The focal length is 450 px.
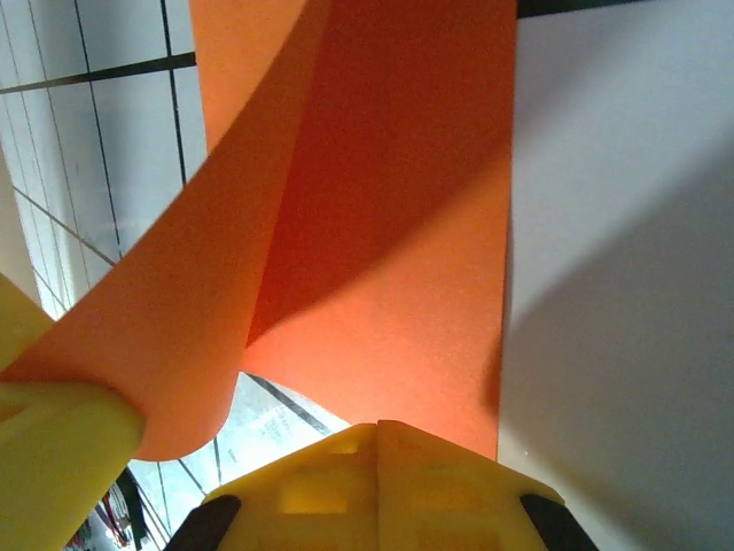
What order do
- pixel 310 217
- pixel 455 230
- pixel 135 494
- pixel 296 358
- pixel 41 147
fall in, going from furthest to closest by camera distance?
pixel 135 494
pixel 41 147
pixel 296 358
pixel 310 217
pixel 455 230

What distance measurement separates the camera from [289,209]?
0.12 metres

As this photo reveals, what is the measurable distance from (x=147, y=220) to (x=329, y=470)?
170 millimetres

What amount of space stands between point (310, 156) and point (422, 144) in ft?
0.11

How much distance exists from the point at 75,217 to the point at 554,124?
0.34 m

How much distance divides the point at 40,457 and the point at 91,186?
239 millimetres

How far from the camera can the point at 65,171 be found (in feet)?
0.99

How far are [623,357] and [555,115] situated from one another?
0.04 meters

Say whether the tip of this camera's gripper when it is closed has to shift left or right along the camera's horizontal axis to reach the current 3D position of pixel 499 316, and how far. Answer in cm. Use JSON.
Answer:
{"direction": "right", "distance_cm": 2.1}

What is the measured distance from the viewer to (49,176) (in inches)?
13.60

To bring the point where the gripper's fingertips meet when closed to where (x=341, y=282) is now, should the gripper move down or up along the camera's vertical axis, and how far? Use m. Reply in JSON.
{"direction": "up", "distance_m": 0.034}

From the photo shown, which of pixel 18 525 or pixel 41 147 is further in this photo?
pixel 41 147

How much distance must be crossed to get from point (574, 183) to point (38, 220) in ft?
1.71

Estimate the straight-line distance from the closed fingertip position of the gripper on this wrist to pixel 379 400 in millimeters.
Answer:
15

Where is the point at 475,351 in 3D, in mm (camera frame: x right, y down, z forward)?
(20, 13, 83)

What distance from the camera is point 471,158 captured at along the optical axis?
75mm

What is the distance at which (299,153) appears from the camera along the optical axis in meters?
0.11

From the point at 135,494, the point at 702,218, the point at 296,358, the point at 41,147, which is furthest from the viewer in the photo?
the point at 135,494

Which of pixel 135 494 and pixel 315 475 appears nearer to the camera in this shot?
pixel 315 475

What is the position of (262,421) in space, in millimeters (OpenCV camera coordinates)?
(-37, 50, 160)

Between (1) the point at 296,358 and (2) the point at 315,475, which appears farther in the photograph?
(1) the point at 296,358

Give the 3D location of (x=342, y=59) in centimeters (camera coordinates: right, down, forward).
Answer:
(-0.5, -4.4, 9.0)

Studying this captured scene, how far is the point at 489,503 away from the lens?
6.2 centimetres

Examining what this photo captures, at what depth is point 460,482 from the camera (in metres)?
0.07

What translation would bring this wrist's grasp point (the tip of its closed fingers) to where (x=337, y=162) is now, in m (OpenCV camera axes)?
(-0.008, -0.060, 0.005)

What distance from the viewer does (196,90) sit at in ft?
0.46

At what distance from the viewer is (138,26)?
0.528ft
